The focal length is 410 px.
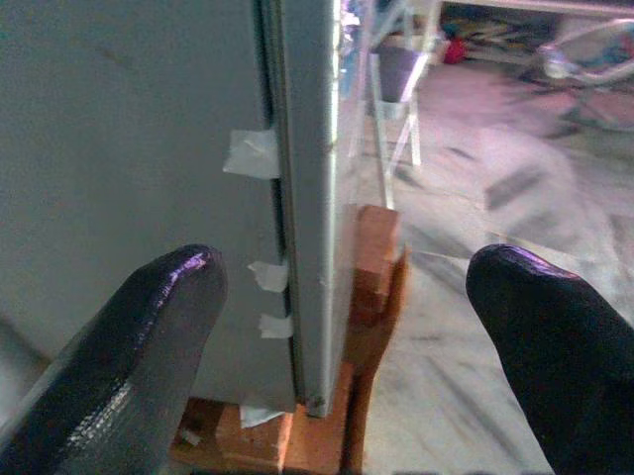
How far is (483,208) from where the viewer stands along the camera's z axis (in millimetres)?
1290

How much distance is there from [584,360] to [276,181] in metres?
0.250

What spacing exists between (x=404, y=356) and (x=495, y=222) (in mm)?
581

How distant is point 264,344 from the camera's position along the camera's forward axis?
456 mm

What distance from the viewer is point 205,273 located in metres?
0.088

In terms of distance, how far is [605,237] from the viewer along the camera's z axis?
1.212m

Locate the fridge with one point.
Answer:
(149, 177)

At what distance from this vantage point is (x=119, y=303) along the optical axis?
0.225 feet

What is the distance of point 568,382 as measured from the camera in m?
0.068

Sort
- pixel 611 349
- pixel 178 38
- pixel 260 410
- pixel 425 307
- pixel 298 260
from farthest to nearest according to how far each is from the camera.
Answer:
pixel 425 307
pixel 260 410
pixel 298 260
pixel 178 38
pixel 611 349

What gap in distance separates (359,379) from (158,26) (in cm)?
72.5

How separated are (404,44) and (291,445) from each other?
1.087 meters

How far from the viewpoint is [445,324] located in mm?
971

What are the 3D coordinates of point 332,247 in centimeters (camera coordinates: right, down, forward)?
(1.1, 0.9, 34.1)

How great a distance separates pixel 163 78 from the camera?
0.811 feet

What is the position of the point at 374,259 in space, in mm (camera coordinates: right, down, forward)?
(116, 48, 849)

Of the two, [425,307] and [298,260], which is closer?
[298,260]

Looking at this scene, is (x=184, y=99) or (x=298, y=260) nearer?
(x=184, y=99)
